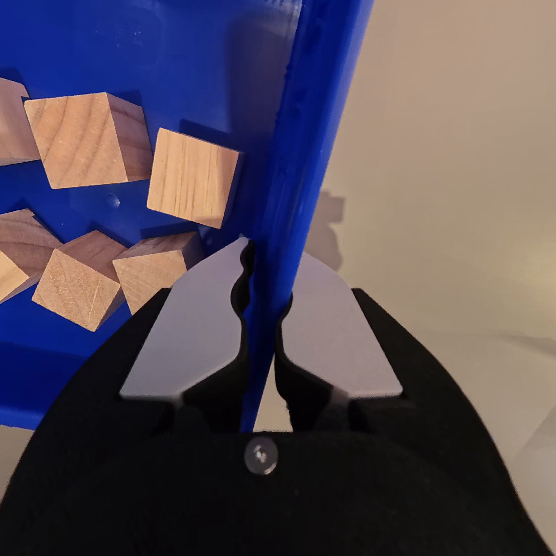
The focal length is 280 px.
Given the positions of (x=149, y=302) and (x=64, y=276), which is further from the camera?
(x=64, y=276)

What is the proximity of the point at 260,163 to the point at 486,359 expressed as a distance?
0.228m

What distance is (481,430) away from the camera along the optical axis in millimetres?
62

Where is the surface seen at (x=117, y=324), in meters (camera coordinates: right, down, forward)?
(-0.118, 0.033, 0.205)

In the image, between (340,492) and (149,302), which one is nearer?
(340,492)

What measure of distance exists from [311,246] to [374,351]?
0.398 ft

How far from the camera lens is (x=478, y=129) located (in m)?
0.165

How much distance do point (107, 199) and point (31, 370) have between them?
0.140 m

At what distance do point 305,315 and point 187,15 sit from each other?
16.0 cm

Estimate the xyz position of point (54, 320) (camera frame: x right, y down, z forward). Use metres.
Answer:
(-0.166, 0.030, 0.206)

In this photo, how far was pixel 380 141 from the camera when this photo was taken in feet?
0.543

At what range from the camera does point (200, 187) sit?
0.423ft

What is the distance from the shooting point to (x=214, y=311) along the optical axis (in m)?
0.088

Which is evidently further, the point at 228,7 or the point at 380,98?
the point at 380,98

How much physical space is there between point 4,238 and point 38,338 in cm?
9.5

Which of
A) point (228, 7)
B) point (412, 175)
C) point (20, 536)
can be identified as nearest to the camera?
point (20, 536)

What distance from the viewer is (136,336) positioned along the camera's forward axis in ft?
0.258

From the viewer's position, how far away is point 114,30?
132 millimetres

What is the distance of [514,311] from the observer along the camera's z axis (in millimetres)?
216

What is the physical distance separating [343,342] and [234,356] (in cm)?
3.0

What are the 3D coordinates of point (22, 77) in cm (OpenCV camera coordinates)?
(-13.9, -10.9, 14.0)

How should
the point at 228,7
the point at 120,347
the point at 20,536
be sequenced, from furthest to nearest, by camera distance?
the point at 228,7, the point at 120,347, the point at 20,536

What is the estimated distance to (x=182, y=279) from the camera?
0.100 meters
